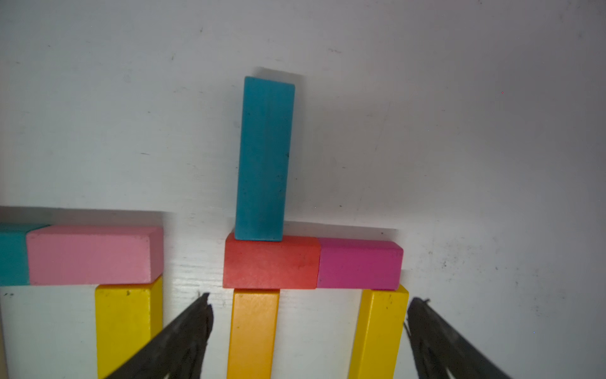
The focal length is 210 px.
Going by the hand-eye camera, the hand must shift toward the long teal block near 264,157 up.
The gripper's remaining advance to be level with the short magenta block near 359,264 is 4.5 centimeters.
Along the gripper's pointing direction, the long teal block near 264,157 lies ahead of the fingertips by 5.7 centimeters.
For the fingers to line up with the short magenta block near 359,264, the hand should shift 3.8 centimeters right.
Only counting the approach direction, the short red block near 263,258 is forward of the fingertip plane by 3.8 centimeters.
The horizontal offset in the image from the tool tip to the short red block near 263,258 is 2.5 centimeters left.
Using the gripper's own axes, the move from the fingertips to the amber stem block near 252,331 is 3.3 centimeters left, 5.1 centimeters down and 2.2 centimeters forward.
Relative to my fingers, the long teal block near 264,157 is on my left.
